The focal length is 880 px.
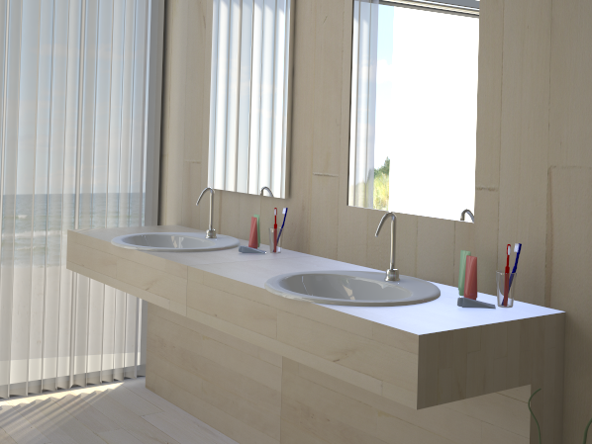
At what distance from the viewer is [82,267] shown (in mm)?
3936

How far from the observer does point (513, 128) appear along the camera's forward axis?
250 cm

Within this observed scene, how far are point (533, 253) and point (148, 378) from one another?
2413 mm

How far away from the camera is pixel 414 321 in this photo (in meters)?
2.23

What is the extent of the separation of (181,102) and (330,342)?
2216 millimetres

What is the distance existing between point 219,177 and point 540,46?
6.19 feet

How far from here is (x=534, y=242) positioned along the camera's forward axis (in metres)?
2.46

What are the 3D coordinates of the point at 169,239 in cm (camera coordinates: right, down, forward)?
(-54, 7, 389)

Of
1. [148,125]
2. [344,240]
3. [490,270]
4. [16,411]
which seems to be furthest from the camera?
[148,125]

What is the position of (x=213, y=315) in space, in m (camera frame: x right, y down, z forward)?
(-0.27, 0.30, 2.94)

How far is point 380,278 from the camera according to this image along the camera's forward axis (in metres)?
2.81

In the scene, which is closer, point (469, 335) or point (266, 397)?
point (469, 335)

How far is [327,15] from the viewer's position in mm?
3261

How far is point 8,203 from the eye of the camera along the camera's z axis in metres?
4.03

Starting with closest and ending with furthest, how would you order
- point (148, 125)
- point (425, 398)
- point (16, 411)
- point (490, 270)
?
point (425, 398) < point (490, 270) < point (16, 411) < point (148, 125)

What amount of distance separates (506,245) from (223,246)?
1.31m

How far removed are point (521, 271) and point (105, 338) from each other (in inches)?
96.5

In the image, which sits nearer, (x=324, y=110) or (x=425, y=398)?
(x=425, y=398)

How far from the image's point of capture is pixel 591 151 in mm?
2273

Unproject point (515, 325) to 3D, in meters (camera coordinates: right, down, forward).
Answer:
(0.57, 0.27, 2.27)

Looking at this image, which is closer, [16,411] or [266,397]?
[266,397]

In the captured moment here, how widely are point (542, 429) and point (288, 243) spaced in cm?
144

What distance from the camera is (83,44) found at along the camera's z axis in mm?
4152
